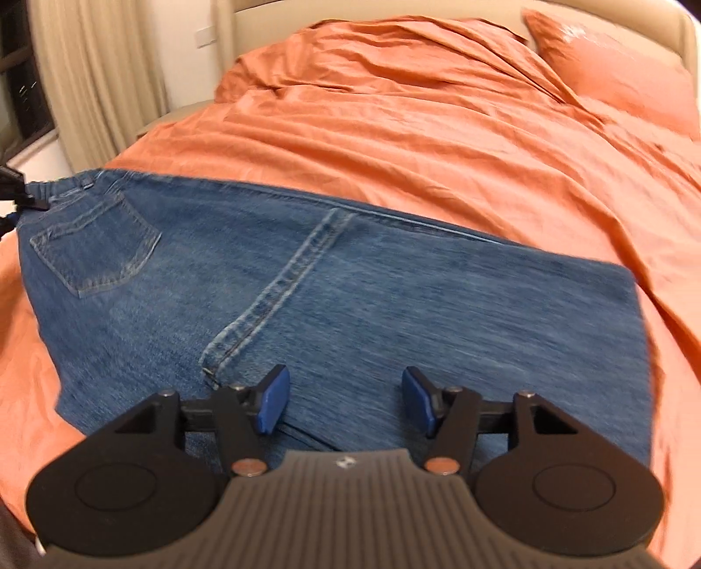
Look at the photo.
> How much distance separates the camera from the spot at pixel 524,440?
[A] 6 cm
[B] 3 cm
A
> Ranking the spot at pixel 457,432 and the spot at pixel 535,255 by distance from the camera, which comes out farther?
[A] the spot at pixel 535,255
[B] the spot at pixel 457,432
A
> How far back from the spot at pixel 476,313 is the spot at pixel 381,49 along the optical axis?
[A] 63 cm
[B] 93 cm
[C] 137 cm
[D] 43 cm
D
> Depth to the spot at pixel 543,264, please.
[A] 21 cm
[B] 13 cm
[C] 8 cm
A
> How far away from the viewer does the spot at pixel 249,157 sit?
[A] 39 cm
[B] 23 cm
A
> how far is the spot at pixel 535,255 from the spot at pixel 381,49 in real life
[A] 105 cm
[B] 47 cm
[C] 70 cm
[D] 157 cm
C
